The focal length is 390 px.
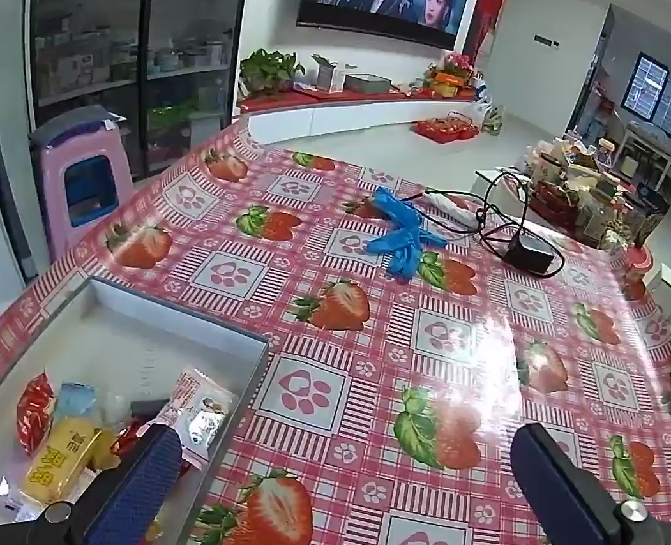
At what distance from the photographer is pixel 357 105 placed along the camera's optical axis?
2.37 m

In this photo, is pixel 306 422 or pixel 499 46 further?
pixel 499 46

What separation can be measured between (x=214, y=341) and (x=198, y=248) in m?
0.16

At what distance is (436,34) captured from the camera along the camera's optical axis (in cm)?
281.4

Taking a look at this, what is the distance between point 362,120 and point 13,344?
253.7 cm

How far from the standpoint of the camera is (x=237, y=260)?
1.522 feet

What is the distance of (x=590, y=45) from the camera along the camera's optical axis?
145.25 inches

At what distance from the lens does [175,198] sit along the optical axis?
52.2 cm

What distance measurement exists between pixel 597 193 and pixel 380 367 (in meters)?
1.21

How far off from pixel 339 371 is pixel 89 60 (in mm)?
1541

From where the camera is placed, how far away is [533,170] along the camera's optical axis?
4.934 ft

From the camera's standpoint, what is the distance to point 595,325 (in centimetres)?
49.0

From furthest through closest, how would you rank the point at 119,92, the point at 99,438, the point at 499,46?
the point at 499,46, the point at 119,92, the point at 99,438

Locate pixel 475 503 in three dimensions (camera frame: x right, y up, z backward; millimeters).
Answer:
(117, -189, -268)

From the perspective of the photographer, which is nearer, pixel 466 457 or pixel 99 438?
pixel 99 438

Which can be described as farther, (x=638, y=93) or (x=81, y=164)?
(x=638, y=93)

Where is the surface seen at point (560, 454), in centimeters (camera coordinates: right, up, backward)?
(5.7, -4.4, -7.9)

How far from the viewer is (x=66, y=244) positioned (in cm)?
108.1

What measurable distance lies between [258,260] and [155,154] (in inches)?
56.24

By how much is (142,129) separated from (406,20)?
2.10 m

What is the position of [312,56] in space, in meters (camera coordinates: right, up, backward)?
(-0.147, 1.349, -2.171)

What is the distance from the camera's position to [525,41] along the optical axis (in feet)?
13.38

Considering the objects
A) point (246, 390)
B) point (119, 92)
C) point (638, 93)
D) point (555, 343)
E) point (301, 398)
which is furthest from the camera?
point (638, 93)
